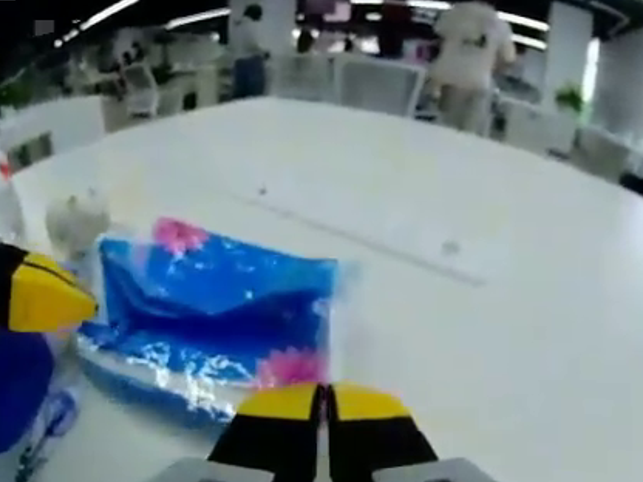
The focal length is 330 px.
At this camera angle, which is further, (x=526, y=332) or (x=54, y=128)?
(x=54, y=128)

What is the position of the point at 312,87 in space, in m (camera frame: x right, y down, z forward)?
(-0.073, -1.345, 2.649)

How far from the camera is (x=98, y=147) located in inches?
20.38

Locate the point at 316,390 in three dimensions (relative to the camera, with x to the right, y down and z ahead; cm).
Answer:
(-0.2, 5.0, 10.2)

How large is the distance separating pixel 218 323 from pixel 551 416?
18.6 centimetres

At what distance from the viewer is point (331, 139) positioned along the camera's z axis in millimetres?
546

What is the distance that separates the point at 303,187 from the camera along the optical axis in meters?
0.366

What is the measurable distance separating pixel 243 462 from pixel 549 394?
18.0cm

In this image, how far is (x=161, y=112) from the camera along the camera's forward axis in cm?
273.8

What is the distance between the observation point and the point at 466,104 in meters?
2.158

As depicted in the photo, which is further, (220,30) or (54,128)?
(220,30)

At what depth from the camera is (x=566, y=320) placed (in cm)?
19.6

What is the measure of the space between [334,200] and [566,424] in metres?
0.291

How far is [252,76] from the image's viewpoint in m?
3.075

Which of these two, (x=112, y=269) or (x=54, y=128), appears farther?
(x=54, y=128)

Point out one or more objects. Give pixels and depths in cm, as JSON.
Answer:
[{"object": "white table", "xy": [538, 295], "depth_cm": 22.2}]

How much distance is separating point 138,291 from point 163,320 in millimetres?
18

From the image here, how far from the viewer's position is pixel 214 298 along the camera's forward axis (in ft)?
0.452
